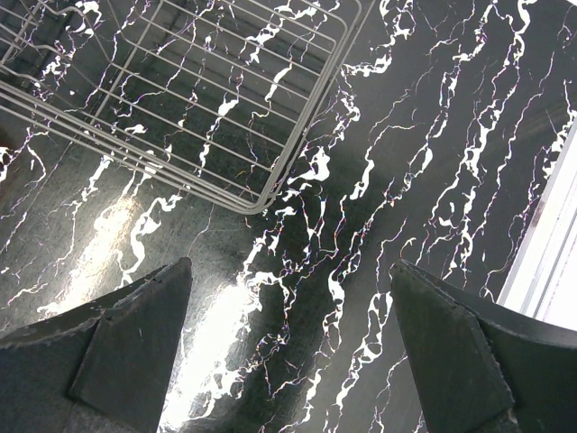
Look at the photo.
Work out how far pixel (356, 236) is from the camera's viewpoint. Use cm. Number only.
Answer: 40.2
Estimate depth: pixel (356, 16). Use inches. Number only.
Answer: 16.7
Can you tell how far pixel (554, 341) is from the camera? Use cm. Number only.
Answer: 6.3
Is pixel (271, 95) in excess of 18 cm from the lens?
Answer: yes
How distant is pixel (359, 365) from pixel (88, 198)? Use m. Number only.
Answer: 0.347
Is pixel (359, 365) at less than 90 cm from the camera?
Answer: yes
